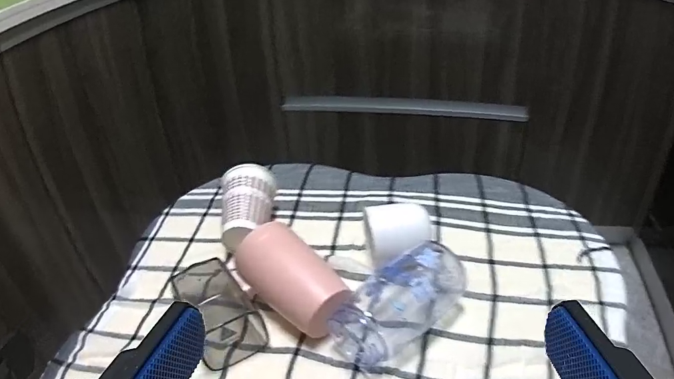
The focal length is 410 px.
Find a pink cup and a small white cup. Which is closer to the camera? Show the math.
Pink cup: pixel (288, 275), depth: about 36.3 cm
Small white cup: pixel (396, 227), depth: about 41.1 cm
Comparison: 36.3 < 41.1
Answer: pink cup
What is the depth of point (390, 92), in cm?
94.4
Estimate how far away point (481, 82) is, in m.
0.896
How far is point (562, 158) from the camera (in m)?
0.971
